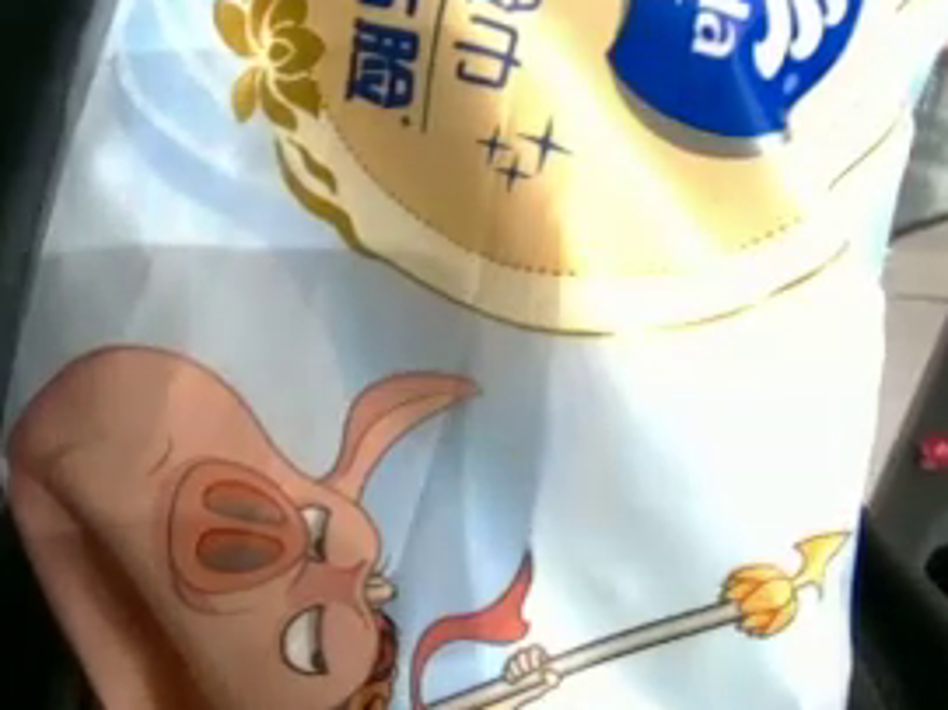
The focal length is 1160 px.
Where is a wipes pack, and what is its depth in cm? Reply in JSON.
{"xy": [449, 379], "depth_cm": 9.1}
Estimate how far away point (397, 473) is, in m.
0.092
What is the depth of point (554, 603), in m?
0.089
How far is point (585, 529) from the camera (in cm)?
8.8
